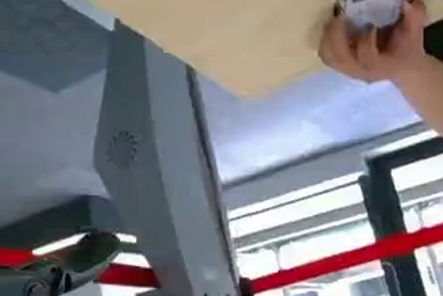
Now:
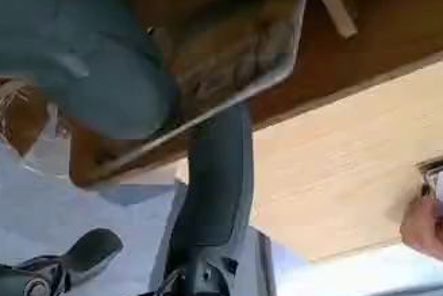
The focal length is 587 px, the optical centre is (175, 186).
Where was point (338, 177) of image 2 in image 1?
[258, 3]
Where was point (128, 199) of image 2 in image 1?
[60, 84]
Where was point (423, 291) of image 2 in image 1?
[350, 145]
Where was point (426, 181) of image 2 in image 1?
[337, 1]
